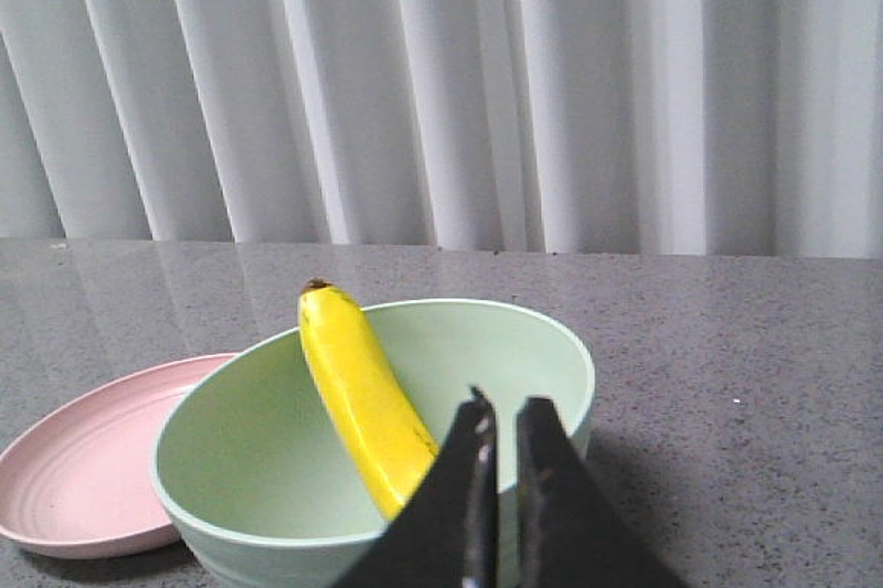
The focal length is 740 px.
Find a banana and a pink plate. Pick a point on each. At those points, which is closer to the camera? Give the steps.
Banana: at (388, 441), depth ≈ 36.7 cm
Pink plate: at (77, 486), depth ≈ 46.8 cm
Depths: 36.7 < 46.8
Answer: banana
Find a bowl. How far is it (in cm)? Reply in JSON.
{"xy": [260, 486], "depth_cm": 37.3}
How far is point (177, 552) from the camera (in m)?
0.402
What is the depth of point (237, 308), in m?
0.729
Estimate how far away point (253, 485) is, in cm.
37.1
